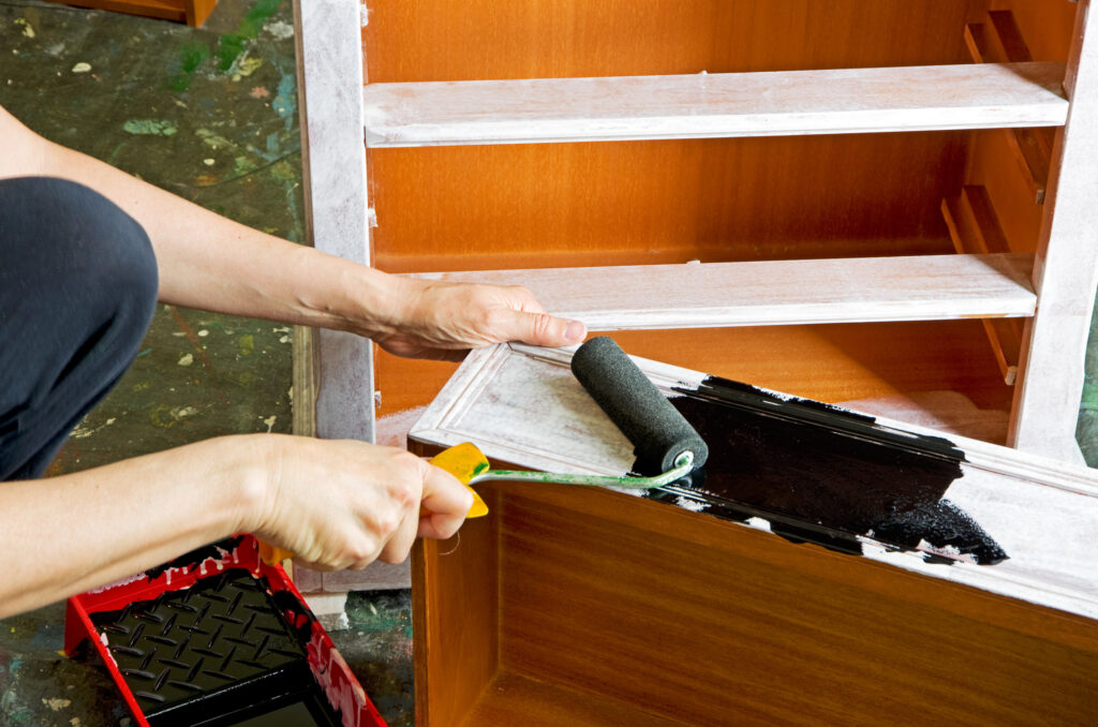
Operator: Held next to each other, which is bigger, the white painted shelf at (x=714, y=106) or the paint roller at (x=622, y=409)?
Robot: the white painted shelf
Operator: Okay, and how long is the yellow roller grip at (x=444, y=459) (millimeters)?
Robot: 145 millimeters
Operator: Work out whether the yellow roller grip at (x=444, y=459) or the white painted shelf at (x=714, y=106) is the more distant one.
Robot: the white painted shelf
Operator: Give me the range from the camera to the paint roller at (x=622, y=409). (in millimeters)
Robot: 1087 millimeters
